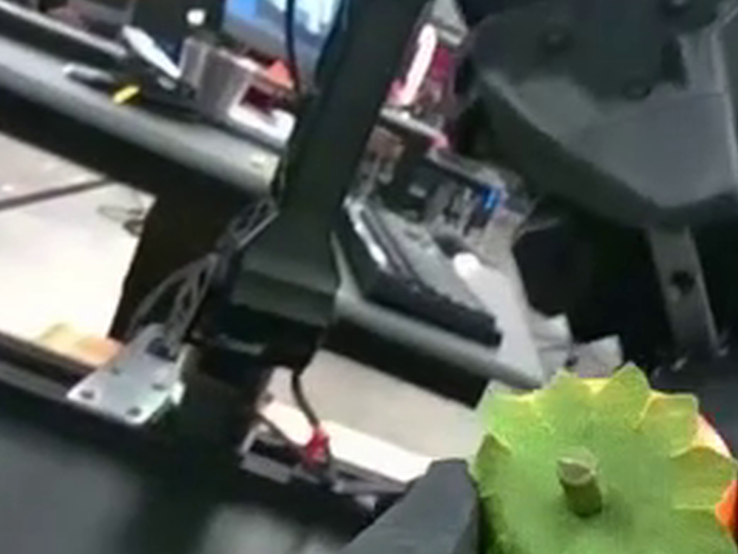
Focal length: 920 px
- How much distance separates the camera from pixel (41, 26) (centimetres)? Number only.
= 112.6
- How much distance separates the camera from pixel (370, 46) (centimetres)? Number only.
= 55.0
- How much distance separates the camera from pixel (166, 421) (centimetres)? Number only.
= 62.9
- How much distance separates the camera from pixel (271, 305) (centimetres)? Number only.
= 58.0
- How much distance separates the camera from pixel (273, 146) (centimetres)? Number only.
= 111.6
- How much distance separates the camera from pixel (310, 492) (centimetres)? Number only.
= 62.2
